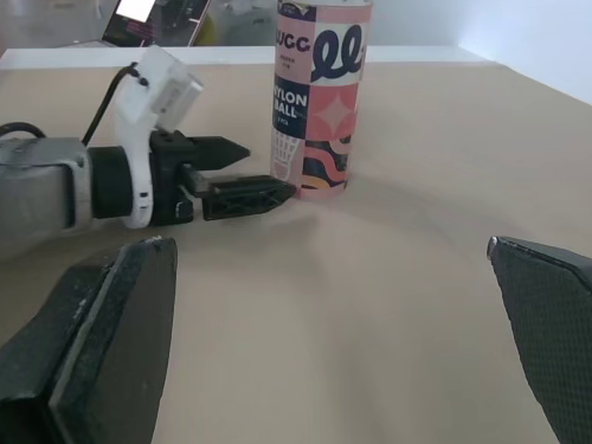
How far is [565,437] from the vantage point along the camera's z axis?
0.077 metres

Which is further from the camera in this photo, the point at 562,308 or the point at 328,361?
the point at 328,361

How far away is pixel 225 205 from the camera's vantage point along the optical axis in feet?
1.004

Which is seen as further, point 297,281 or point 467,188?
point 467,188

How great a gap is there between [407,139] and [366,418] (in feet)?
1.057

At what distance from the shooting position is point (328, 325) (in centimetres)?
25.7

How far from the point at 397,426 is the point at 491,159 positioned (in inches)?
12.48

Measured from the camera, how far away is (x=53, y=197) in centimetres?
26.8

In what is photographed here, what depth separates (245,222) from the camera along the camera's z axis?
13.18 inches

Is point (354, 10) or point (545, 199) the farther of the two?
point (545, 199)

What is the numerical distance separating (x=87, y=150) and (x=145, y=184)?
4.0 cm

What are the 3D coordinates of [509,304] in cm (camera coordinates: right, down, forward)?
(4.3, 1.7, 9.5)

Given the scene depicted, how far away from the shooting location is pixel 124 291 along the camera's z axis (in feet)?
0.224

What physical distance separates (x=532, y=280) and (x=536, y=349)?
13 millimetres

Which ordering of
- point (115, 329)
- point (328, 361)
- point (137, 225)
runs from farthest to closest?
point (137, 225) → point (328, 361) → point (115, 329)

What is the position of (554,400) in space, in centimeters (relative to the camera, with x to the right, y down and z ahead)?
(4.4, 3.0, 8.0)

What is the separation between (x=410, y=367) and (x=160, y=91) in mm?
210

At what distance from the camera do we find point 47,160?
0.264 meters

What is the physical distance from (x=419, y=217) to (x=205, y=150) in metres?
0.166

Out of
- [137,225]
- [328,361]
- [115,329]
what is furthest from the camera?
[137,225]

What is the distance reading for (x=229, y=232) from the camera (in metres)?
0.323

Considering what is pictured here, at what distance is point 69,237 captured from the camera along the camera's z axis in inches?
12.06

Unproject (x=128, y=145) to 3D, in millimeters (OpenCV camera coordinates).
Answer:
(-106, -49, 290)
